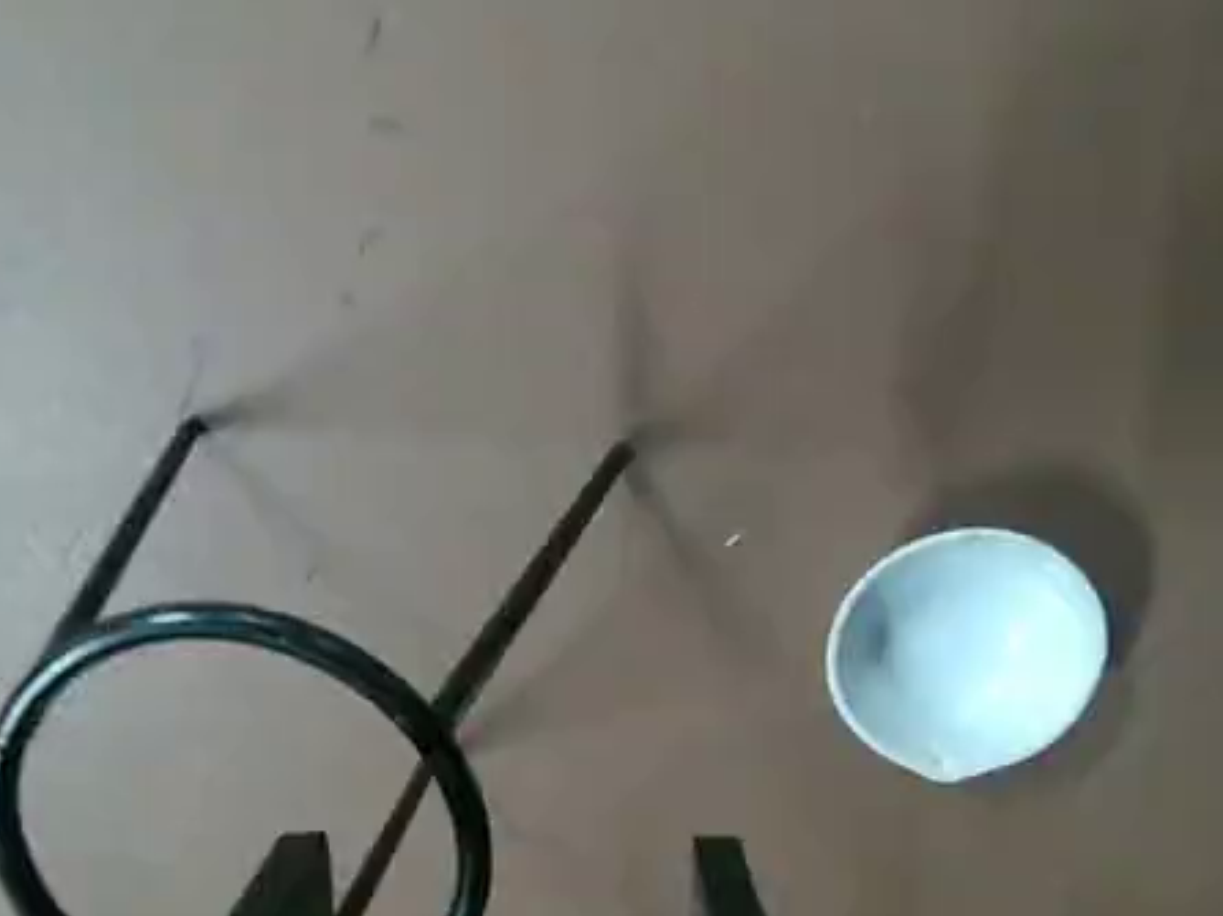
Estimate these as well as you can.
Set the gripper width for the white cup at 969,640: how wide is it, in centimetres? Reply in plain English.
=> For the white cup at 969,640, the width is 6.5 cm.
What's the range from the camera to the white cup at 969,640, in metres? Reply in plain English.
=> In camera coordinates, the white cup at 969,640 has a depth of 0.266 m.
